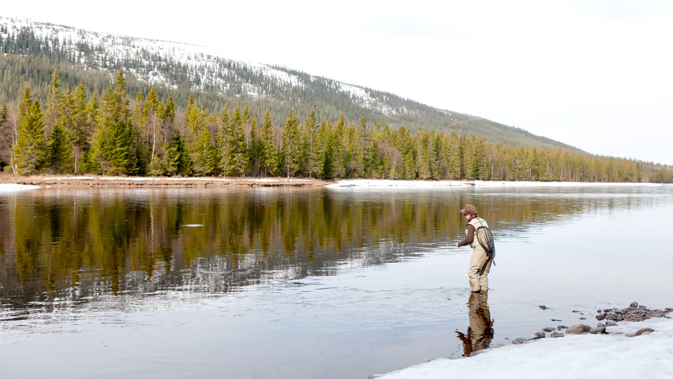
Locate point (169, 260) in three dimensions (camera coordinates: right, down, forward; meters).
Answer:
(-4.83, 2.04, 12.59)

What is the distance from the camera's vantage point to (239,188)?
65.0 metres

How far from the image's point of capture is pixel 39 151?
60.4 metres

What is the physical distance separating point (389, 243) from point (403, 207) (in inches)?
686

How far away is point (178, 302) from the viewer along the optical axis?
866 cm

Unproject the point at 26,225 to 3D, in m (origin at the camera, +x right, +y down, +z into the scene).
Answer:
(-13.59, 1.56, 19.09)

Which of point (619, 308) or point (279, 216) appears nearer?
point (619, 308)

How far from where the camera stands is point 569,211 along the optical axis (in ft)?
106

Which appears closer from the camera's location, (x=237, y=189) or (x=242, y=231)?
(x=242, y=231)

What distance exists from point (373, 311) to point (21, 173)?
224ft

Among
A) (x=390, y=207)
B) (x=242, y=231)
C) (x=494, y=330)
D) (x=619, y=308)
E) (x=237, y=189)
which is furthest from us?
(x=237, y=189)

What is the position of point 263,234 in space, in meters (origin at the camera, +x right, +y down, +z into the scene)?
(-3.01, 1.88, 18.09)

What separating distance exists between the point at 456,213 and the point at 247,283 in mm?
21551

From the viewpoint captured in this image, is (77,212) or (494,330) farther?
(77,212)

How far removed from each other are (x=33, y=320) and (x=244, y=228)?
12589 millimetres

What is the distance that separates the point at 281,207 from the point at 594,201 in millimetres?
34217

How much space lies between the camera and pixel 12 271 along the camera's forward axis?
10.7 meters

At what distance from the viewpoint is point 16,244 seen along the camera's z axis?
14398mm

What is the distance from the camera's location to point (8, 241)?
49.0 feet

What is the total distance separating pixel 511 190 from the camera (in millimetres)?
74062

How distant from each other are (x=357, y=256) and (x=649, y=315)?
25.6 ft

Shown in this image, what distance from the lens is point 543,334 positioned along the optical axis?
6.94 metres

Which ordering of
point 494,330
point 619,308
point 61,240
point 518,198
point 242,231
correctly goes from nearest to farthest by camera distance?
point 494,330
point 619,308
point 61,240
point 242,231
point 518,198
